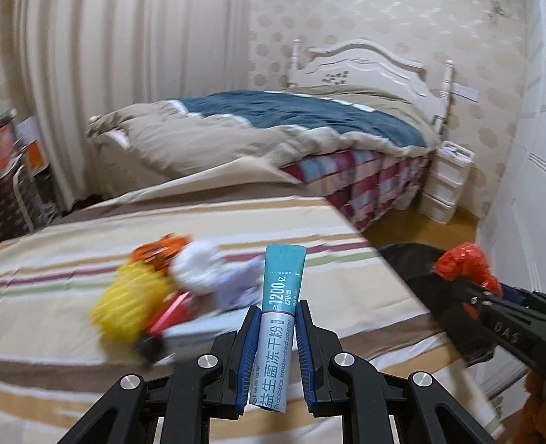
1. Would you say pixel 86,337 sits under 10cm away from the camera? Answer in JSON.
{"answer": false}
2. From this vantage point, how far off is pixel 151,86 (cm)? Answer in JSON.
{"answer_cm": 157.2}
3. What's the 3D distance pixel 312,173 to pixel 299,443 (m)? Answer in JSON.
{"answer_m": 0.561}
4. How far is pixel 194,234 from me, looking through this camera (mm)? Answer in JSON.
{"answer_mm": 309}
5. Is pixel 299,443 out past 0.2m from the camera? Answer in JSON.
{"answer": false}
